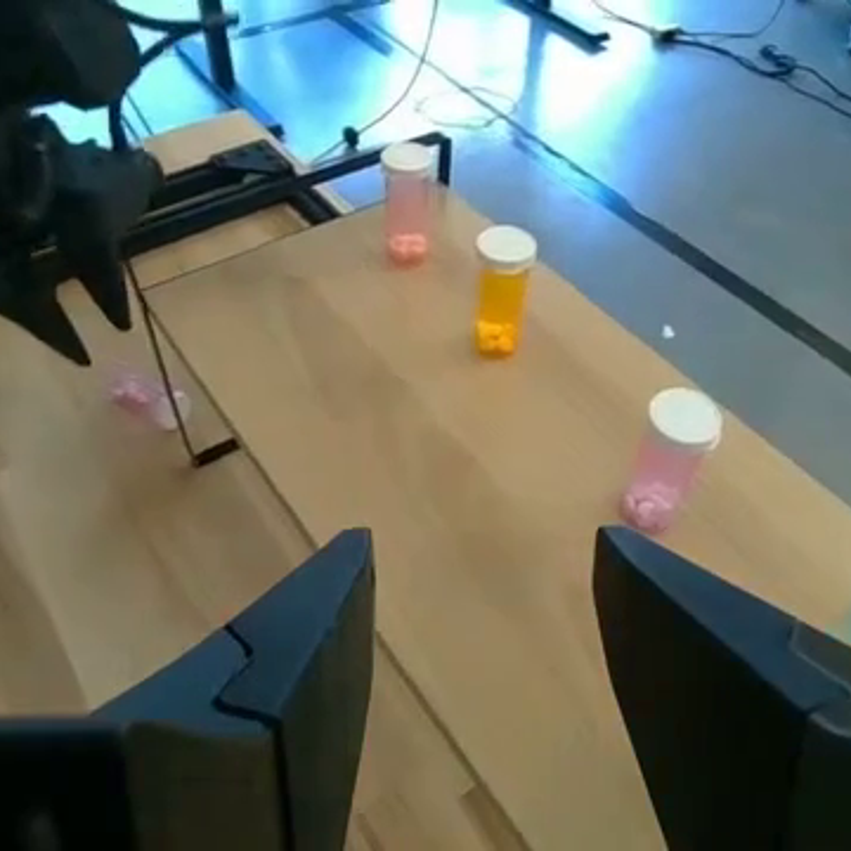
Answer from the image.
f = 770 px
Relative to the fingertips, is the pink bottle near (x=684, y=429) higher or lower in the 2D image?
The pink bottle near (x=684, y=429) is higher in the 2D image.
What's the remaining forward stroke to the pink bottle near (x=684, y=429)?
Still 16.0 centimeters.
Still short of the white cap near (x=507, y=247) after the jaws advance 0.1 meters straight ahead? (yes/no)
yes
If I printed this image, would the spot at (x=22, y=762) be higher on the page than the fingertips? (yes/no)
No.
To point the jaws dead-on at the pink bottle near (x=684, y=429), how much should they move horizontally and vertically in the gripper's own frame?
It's 8.1 centimeters right and 4.1 centimeters down.
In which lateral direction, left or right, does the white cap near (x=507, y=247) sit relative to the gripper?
Confirmed: right.
